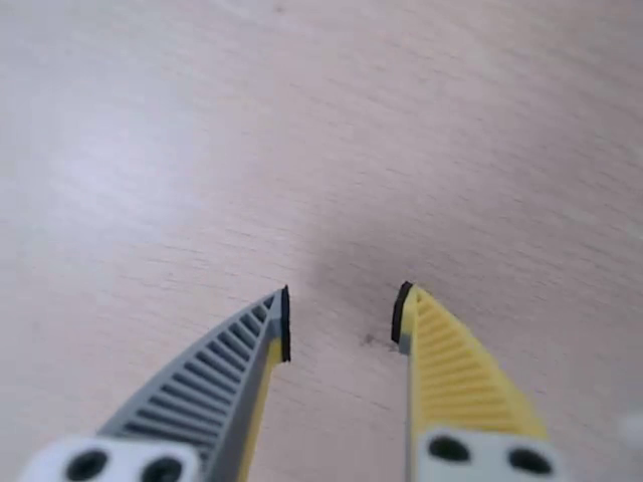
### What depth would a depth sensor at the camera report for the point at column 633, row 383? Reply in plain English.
5.8in.

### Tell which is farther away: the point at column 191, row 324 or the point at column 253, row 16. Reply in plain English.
The point at column 191, row 324 is further away.

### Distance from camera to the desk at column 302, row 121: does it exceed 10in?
No

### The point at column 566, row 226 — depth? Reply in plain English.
The depth is 5.1in.

